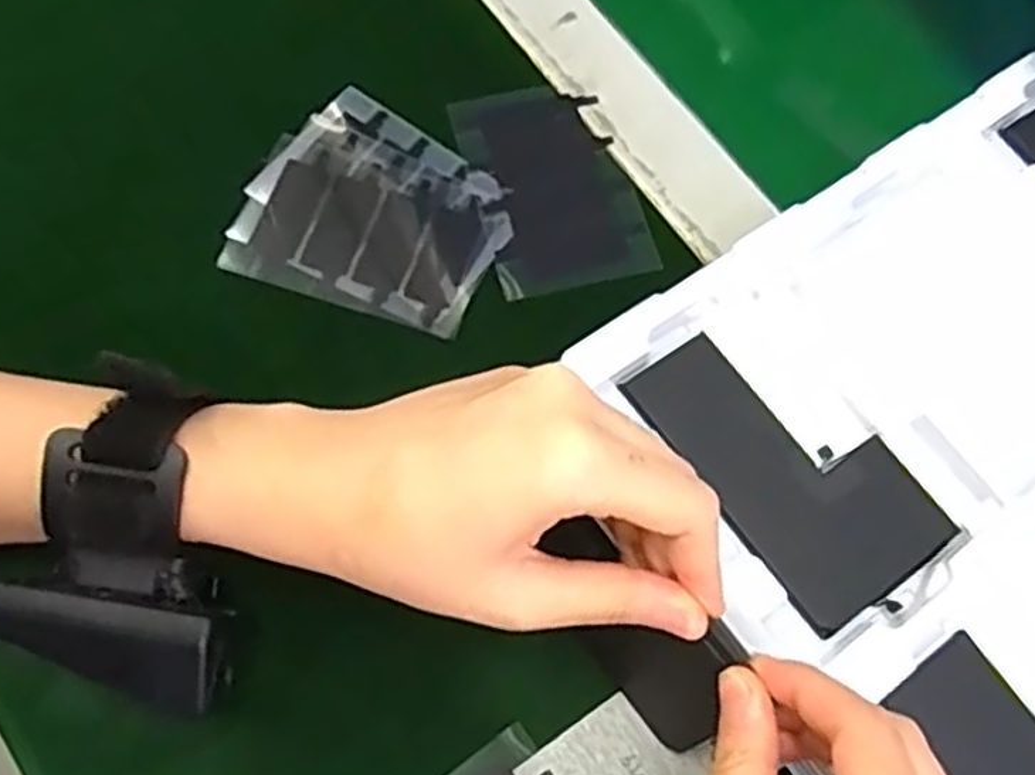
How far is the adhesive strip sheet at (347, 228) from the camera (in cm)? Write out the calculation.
Edge pixels: (259, 169), (476, 293)
Actual span ≈ 9.7 cm
Span in pixels = √((476 − 259)² + (293 − 169)²) = 250 px
Focal length ≈ 910 px
Depth = focal length × actual span / span in pixels = 910 × 9.7 / 250 = 35.3 cm
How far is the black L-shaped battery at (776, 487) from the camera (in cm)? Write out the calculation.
Edge pixels: (688, 339), (892, 593)
Actual span ≈ 11.1 cm
Span in pixels = √((892 − 688)² + (593 − 339)²) = 326 px
Depth = focal length × actual span / span in pixels = 910 × 11.1 / 326 = 31.0 cm
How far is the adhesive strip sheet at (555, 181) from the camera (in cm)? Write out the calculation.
Edge pixels: (524, 89), (585, 288)
Actual span ≈ 8.4 cm
Span in pixels = √((585 − 524)² + (288 − 89)²) = 208 px
Depth = focal length × actual span / span in pixels = 910 × 8.4 / 208 = 36.8 cm
